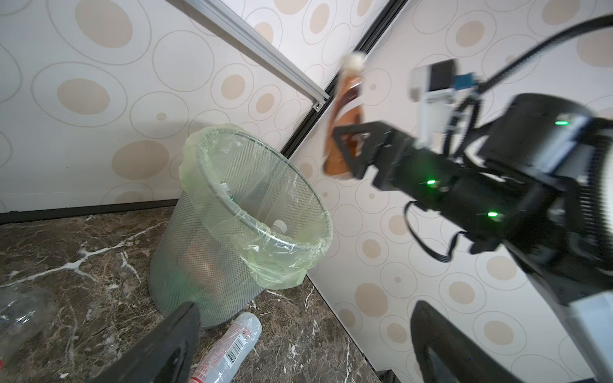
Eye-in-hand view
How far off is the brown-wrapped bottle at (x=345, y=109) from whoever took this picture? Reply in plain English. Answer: About 0.29 m from the camera.
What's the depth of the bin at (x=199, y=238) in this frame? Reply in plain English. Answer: I'd estimate 0.30 m.
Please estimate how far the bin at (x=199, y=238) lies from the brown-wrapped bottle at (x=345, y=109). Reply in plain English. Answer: Around 0.26 m, point to point.
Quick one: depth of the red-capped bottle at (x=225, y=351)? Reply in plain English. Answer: I'd say 0.36 m.
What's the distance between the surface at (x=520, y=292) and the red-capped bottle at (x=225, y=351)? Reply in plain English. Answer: Estimated: 0.68 m.
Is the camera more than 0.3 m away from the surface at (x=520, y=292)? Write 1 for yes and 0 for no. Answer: 1
